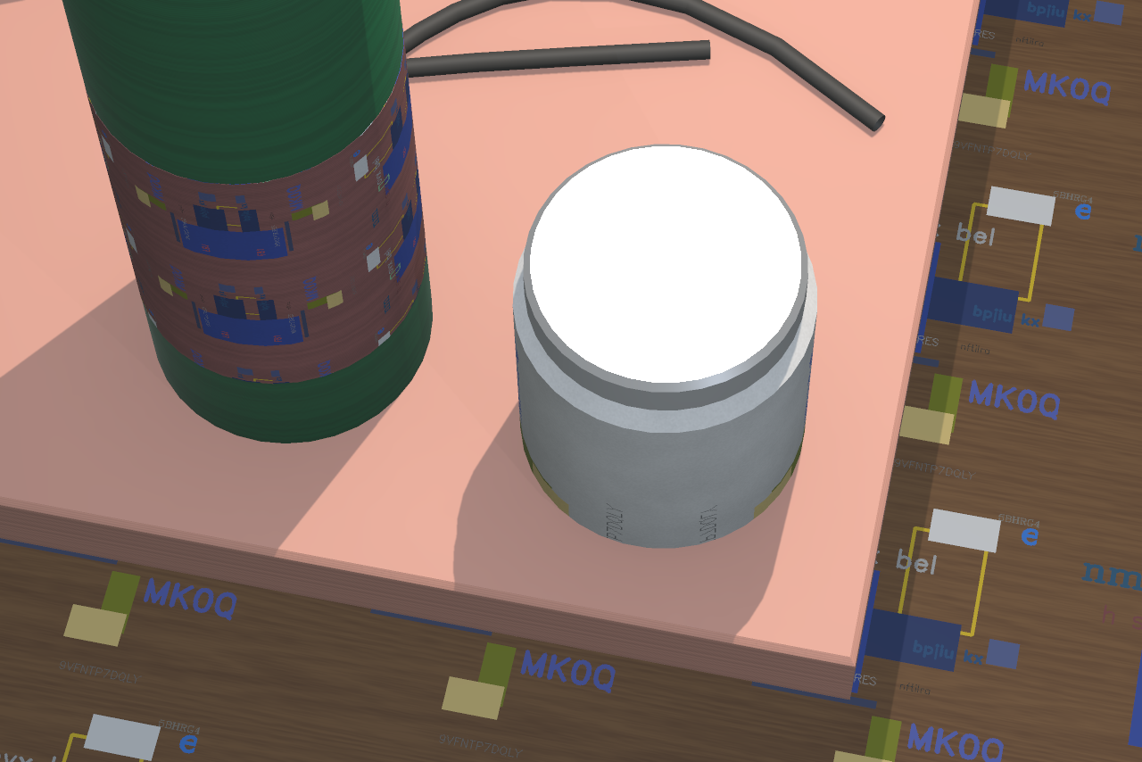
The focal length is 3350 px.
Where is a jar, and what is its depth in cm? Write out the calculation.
Location: (664, 345)
Edge pixels: (515, 346), (813, 346)
Apparent span = 813 - 515 = 298 px
Physical span ~ 8.4 cm
Distance from the camera = focal length * physical span / apparent span = 3350 * 8.4 / 298 = 94.4 cm
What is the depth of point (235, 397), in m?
1.006
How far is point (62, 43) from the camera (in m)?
1.098
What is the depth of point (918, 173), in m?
1.070
